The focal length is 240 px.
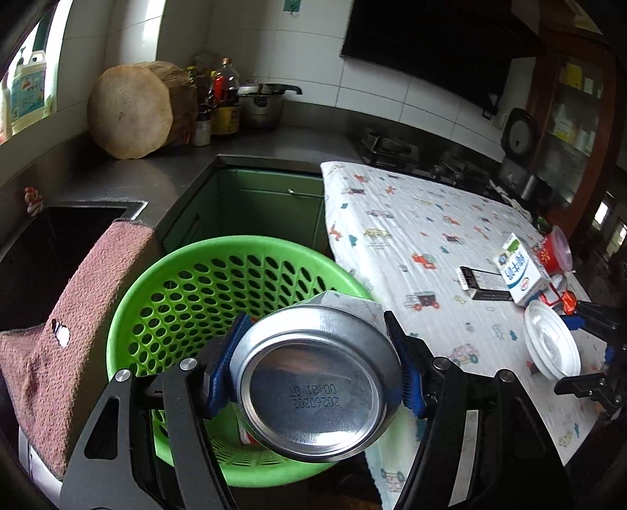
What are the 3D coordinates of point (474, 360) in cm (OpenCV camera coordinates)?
(18.2, 12.3, 21.4)

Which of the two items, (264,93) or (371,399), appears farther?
(264,93)

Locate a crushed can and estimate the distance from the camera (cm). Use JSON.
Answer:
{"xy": [314, 388], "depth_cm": 8.1}

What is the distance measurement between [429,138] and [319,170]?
0.81 metres

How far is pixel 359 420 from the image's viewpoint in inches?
2.93

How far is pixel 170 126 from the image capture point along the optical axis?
1.542ft

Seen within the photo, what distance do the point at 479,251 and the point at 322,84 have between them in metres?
0.96

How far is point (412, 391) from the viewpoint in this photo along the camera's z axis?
0.233ft

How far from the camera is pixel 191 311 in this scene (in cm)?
28.7

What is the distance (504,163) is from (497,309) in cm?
107.1

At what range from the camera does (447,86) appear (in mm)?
835

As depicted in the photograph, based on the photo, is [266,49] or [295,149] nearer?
[295,149]

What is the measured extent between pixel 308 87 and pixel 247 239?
3.148 ft

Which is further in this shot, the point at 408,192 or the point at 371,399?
the point at 408,192

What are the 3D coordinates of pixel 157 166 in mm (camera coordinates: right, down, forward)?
(-405, -222, 492)

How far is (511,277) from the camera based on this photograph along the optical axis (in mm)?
289

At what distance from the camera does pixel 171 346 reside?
25.5 cm

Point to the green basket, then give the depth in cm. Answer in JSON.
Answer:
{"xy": [165, 298], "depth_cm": 23.8}

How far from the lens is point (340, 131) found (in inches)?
41.02
